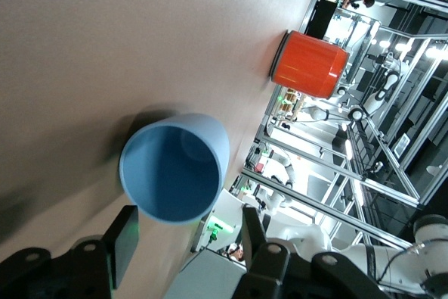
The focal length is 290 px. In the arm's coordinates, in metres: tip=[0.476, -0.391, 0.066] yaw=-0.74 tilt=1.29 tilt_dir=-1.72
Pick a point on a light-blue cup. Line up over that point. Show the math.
Light-blue cup: at (173, 164)
Spot straight below the gripper: (85, 176)
Error right in the picture ≈ 0.055 m
Error up in the picture ≈ -0.073 m (as if seen from straight overhead; perspective puts the point's pixel above the landing spot)
Picture right, in the arm's axes = (cos(yaw), sin(yaw)) = (cos(-0.74), sin(-0.74)) = (0.738, -0.674)
Picture up, in the arm's axes = (-sin(yaw), cos(yaw)) = (0.674, 0.738)
Move = error right × picture right + error up × picture up = 0.055 × (0.738, -0.674) + (-0.073) × (0.674, 0.738) = (-0.009, -0.091) m
Goal = tip + move = (0.476, -0.391) + (-0.009, -0.091) = (0.467, -0.482) m
Length of the move = √((-0.009)² + (-0.091)²) = 0.091 m
Already lined up (within 0.02 m)? 0.091 ≥ 0.02, so no
